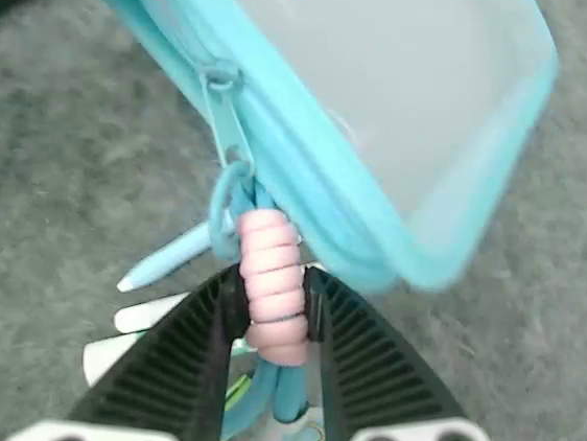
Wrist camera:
How far does the zip slider at (x=221, y=94) lie from the point of view of this shot?
A: 68 mm
B: 226 mm
C: 124 mm
C
Quick one: depth of the spot at pixel (x=36, y=168)?
A: 151 mm
B: 213 mm
B
What is the distance between the camera and the spot at pixel (x=554, y=425)?
A: 173 mm
B: 259 mm
B
Find the distance between the spot at pixel (x=198, y=254) and the camera.
A: 151 mm
B: 225 mm
B
Range to the spot at pixel (x=139, y=148)?
A: 118 mm
B: 34 mm
C: 63 mm
D: 219 mm
D
